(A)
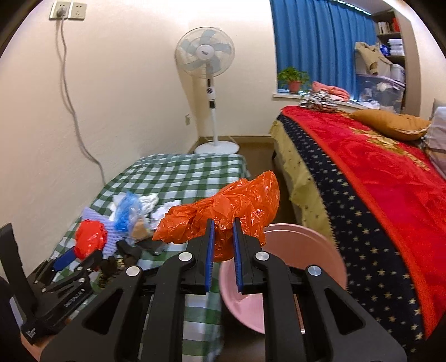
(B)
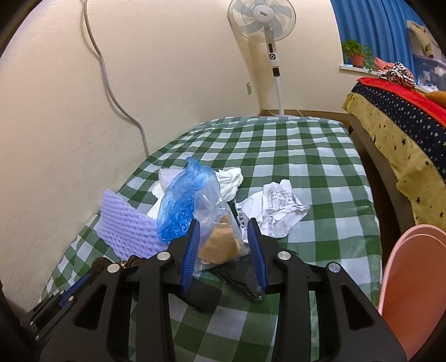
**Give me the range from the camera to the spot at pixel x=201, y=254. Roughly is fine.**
155 millimeters.

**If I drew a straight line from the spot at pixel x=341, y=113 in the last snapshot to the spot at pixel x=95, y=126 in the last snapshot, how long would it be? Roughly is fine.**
1610 millimeters.

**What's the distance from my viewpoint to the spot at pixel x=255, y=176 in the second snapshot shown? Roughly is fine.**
278 millimeters.

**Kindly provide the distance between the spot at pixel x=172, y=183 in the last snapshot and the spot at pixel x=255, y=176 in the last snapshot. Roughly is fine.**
139 millimeters.

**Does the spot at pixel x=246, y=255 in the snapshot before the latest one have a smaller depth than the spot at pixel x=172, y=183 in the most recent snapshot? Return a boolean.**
True

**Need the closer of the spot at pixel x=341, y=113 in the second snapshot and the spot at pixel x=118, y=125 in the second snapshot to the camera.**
The spot at pixel x=118, y=125 in the second snapshot.

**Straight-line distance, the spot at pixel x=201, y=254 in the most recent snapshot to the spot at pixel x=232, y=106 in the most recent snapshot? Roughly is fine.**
885 millimeters.

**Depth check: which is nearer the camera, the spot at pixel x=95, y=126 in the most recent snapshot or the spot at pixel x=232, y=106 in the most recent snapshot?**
The spot at pixel x=95, y=126 in the most recent snapshot.

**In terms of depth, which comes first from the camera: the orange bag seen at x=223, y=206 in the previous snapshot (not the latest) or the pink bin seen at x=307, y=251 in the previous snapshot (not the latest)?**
The orange bag.

